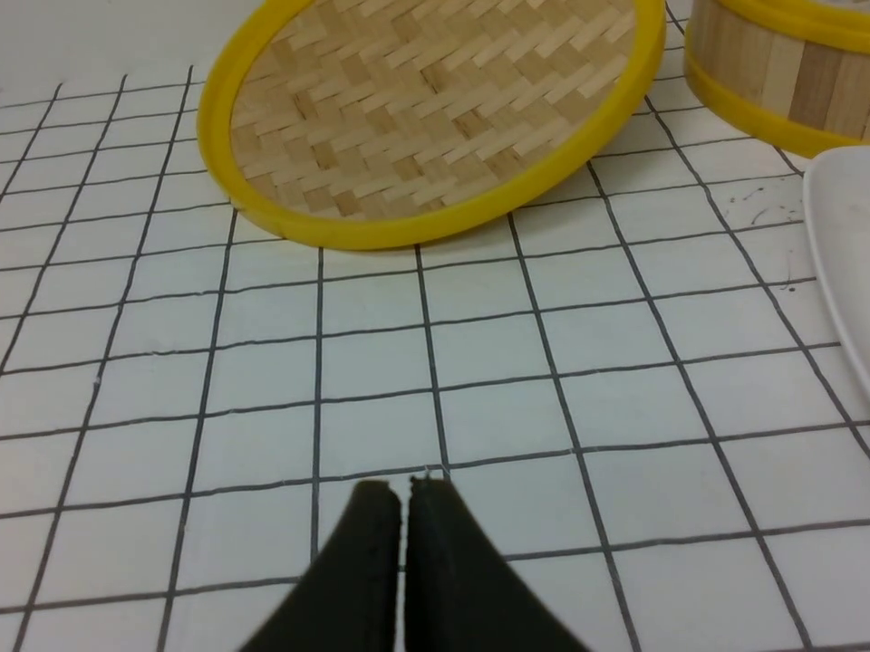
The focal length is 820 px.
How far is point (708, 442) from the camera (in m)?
0.291
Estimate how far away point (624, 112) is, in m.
0.385
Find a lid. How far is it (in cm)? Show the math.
Position in the image: (403, 114)
Edge pixels: (198, 124), (623, 124)
Span in the image = 623 − 198 = 425 px
Actual span ≈ 21.9 cm
Depth = focal length × actual span / span in the image = 820 × 21.9 / 425 = 42.3 cm
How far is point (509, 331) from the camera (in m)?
0.343
